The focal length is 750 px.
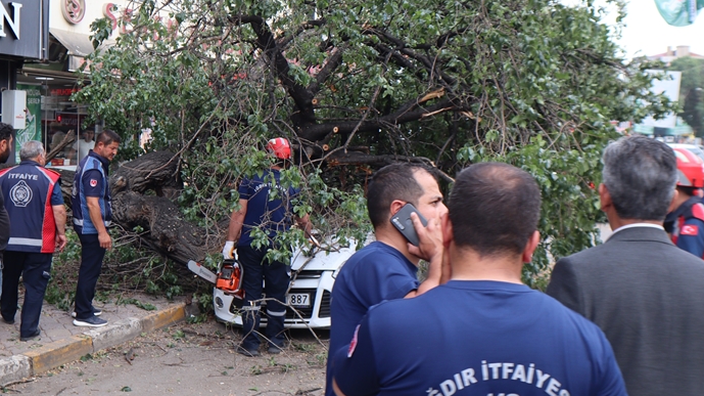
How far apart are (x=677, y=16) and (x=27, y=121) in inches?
468

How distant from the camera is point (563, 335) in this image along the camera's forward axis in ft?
5.87

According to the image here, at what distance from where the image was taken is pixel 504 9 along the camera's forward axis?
22.7 ft

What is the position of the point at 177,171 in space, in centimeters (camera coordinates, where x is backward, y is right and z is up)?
(-846, -201, 30)

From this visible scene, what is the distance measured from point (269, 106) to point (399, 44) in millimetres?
1445

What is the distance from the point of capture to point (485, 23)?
700cm

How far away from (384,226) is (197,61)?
5.10 metres

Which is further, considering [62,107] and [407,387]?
[62,107]

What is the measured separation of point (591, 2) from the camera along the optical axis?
27.2 feet

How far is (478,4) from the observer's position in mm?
7104

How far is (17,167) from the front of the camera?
6.52 m

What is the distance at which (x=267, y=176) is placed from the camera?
21.3 ft

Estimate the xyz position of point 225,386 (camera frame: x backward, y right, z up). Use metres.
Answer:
(-6.13, -1.04, -1.53)

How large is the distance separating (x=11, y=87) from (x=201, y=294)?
791cm

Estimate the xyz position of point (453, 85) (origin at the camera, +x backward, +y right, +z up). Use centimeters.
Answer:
(-763, 101, 113)

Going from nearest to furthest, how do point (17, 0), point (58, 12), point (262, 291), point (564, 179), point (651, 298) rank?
point (651, 298) → point (564, 179) → point (262, 291) → point (17, 0) → point (58, 12)

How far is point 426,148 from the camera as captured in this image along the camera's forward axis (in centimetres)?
866

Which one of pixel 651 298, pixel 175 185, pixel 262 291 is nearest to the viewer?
pixel 651 298

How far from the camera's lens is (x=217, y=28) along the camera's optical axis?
7.35 m

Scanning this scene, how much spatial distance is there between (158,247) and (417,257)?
587cm

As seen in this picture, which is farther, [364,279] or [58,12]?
[58,12]

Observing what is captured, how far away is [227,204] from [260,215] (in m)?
0.42

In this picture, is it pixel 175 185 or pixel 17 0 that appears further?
pixel 17 0
